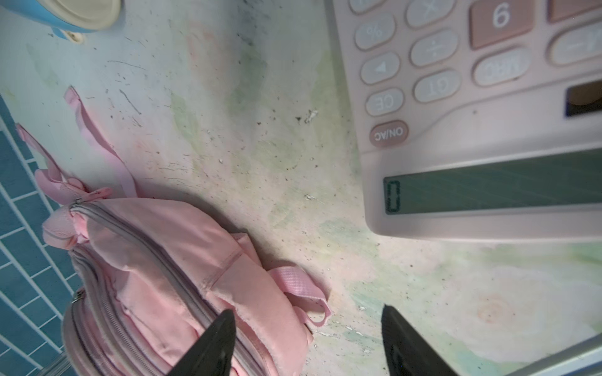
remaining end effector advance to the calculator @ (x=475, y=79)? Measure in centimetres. Approximately 3.0 cm.
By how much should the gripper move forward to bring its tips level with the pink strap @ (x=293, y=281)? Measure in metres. Approximately 0.096 m.
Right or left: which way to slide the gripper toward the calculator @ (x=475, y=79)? Right.
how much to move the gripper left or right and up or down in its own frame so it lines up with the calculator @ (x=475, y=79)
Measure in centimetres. Right by 6.7 cm / up by 8.9 cm.
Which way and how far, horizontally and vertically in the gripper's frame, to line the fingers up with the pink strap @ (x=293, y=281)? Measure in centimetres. Left by 1.1 cm / down by 8.2 cm.
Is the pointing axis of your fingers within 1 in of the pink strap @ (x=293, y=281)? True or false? False.
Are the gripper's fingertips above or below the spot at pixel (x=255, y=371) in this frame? Above.
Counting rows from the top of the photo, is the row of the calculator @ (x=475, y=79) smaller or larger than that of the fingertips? Smaller.
